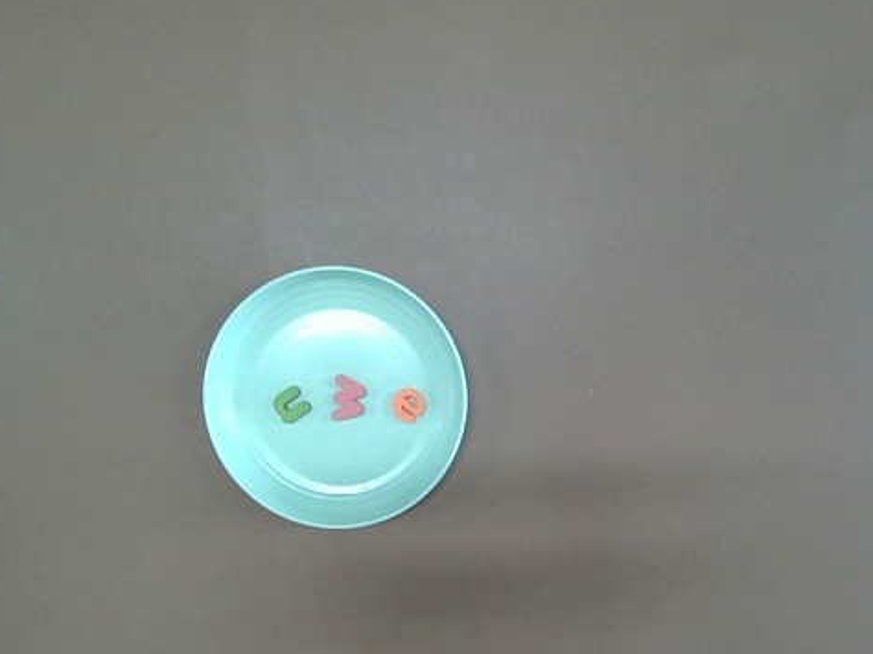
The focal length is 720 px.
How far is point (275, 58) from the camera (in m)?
0.524
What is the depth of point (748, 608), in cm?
58.5
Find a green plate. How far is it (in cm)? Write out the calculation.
Pixel: (336, 489)
Edge pixels: (201, 397), (468, 397)
Size in pixels = 468 - 201 = 267 px
Real size ≈ 20.1 cm
Depth = focal length * real size / size in pixels = 720 * 20.1 / 267 = 54.2 cm
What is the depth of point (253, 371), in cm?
55.0
